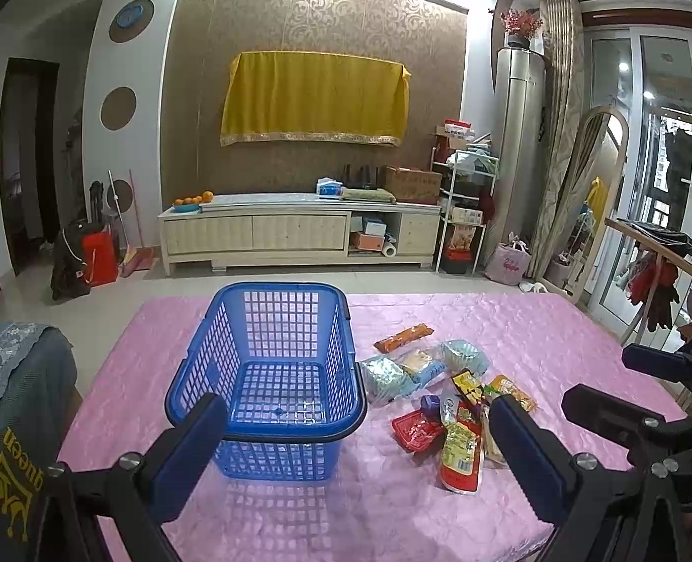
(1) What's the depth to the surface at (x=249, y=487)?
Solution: around 0.27 m
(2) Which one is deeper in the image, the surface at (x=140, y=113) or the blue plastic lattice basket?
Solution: the surface at (x=140, y=113)
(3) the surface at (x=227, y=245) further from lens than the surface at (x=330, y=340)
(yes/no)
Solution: yes
